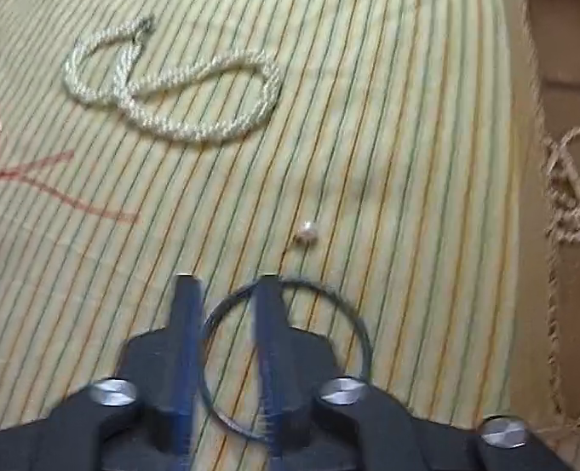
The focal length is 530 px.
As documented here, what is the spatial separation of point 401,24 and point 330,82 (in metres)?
0.057

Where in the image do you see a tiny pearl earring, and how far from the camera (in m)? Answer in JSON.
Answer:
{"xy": [308, 233], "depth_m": 0.224}

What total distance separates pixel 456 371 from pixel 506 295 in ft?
0.122

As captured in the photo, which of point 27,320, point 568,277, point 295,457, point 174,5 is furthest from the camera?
point 174,5

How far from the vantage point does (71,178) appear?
258 millimetres

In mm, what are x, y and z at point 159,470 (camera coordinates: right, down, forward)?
(-18, 36, 72)

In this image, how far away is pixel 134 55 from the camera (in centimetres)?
28.7

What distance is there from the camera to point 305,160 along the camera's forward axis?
0.241m

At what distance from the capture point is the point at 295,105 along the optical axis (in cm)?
25.7

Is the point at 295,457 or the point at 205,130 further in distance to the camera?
the point at 205,130

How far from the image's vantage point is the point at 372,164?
23.4 centimetres

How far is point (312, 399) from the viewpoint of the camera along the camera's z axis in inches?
3.22

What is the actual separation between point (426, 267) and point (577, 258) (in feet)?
0.216

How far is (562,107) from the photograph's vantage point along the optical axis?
0.740ft

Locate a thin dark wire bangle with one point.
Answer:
[358, 323]

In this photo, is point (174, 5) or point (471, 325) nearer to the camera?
point (471, 325)

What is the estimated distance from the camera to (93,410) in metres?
0.076

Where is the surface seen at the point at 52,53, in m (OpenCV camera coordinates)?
(-0.157, -0.118, 0.306)

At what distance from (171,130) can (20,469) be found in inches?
8.27

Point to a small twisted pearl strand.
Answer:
(575,186)
